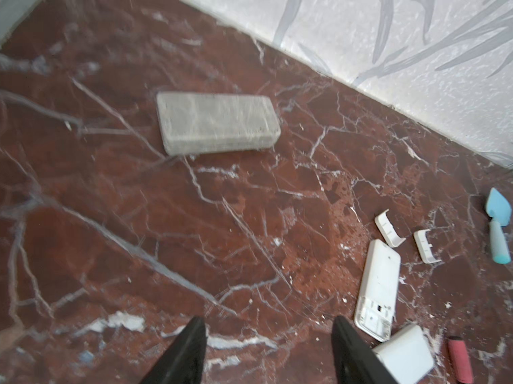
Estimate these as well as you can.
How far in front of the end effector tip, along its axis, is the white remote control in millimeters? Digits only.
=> 180
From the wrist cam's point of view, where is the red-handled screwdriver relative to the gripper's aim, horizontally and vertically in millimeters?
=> 292 to the right, 265 down
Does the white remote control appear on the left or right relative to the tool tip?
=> right
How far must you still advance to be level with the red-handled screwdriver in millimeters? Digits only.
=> 142
